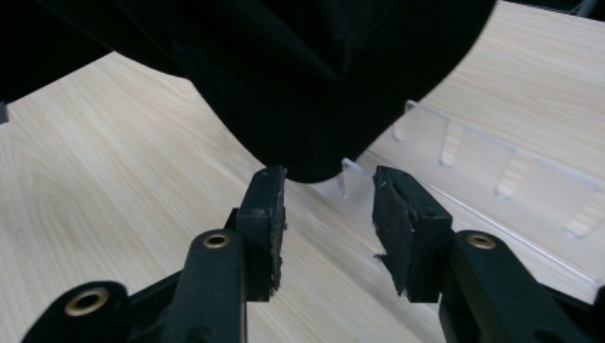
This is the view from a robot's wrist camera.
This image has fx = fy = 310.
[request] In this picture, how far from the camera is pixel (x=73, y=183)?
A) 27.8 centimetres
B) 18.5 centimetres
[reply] A
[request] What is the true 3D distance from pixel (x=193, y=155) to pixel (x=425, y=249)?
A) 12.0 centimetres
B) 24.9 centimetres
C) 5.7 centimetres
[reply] B
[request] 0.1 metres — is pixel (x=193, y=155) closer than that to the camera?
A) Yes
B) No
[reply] B
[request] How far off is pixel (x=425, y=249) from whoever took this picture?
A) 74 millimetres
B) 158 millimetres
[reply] A
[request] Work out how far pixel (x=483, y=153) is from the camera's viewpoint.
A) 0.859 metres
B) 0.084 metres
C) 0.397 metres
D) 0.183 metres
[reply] D
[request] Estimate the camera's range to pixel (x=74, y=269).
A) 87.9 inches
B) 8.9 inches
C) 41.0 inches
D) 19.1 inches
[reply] B
